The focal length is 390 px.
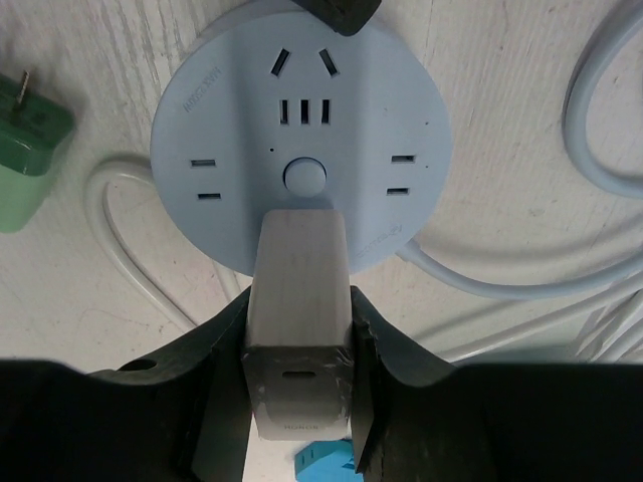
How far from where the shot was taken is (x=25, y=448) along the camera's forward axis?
1.29 inches

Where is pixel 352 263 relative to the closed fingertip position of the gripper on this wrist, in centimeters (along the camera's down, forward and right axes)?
(-1.0, 0.4, 1.8)

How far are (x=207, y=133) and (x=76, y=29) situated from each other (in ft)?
0.19

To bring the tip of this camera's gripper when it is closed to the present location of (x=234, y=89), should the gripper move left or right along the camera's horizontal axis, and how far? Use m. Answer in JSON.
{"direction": "left", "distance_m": 0.018}

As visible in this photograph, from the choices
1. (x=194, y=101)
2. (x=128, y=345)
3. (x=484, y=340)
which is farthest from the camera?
(x=484, y=340)

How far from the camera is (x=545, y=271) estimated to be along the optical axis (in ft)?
0.70

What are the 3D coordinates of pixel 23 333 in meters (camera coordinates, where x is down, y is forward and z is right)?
(0.047, 0.211, -0.162)

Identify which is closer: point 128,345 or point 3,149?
point 3,149

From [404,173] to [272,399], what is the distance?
8.1 centimetres

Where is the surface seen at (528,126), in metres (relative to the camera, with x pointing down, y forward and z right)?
(-0.049, 0.159, 0.084)

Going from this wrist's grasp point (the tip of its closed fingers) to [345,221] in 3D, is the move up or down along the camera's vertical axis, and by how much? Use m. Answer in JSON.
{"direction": "up", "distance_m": 0.026}

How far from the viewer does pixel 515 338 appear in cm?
25.0

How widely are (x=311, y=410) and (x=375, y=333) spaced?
35 mm

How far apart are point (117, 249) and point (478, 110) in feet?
0.55

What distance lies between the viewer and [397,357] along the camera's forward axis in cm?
7.9

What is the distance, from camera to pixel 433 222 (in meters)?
0.19

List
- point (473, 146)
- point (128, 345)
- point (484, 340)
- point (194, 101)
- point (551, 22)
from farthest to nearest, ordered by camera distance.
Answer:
1. point (484, 340)
2. point (128, 345)
3. point (473, 146)
4. point (551, 22)
5. point (194, 101)

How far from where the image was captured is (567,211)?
0.621 feet

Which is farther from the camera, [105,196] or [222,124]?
[105,196]

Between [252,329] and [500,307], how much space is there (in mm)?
180

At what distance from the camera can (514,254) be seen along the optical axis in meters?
0.20

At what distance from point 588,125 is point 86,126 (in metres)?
0.20

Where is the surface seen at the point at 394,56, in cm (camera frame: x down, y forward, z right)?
(-5.2, 10.8, 2.0)

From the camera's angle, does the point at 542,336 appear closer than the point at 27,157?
No

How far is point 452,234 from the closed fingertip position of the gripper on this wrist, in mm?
86

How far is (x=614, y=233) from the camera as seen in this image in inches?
7.92

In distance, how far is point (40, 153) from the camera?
0.12m
